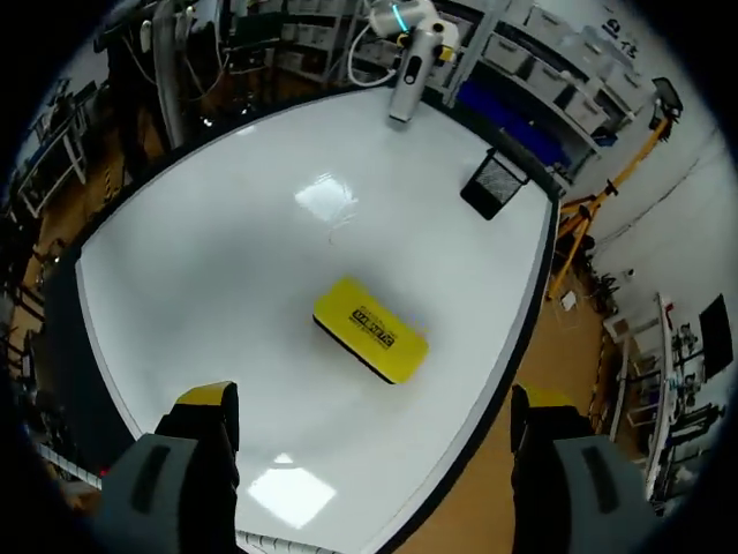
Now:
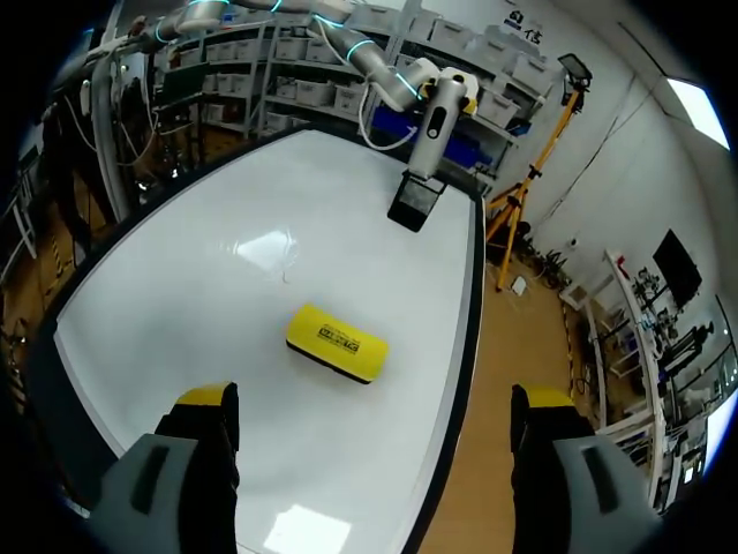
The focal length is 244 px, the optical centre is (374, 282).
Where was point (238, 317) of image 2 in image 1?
[269, 275]
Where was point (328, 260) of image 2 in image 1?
[385, 229]
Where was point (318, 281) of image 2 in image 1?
[370, 251]
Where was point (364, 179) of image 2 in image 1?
[442, 149]
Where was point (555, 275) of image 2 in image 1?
[604, 300]
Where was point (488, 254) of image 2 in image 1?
[553, 260]
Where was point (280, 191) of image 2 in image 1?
[347, 143]
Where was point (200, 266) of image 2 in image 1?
[240, 210]
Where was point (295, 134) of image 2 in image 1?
[373, 89]
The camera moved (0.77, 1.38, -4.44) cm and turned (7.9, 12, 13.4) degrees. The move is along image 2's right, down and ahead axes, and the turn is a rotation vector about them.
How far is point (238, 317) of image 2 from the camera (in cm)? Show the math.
In image 1: (269, 275)
Lens distortion: too large to triangulate
Depth by eye: about 25.9 cm
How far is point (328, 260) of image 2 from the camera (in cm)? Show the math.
In image 1: (385, 229)
Lens distortion: small
Corrected for the turn = (385, 229) rotated by (-7.9, -12, -13.4) degrees = (325, 268)
Disparity in y = 268 - 260 = 8 px, too small to triangulate
Depth by eye: about 35.5 cm
